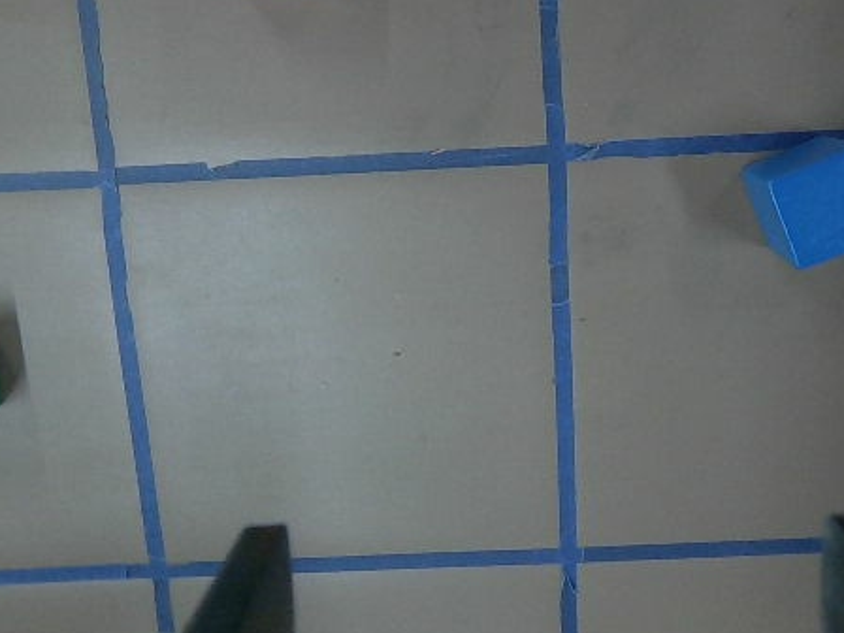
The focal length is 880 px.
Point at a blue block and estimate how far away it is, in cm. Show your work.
Location: (814, 194)
Endpoints: (797, 147), (837, 255)
Size in pixels = √((837 − 797)² + (255 − 147)²) = 115 px
Real size ≈ 6.0 cm
Distance = focal length × real size / size in pixels = 880 × 6.0 / 115 = 45.9 cm
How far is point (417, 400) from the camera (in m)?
0.50
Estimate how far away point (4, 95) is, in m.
0.47
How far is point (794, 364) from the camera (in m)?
0.49
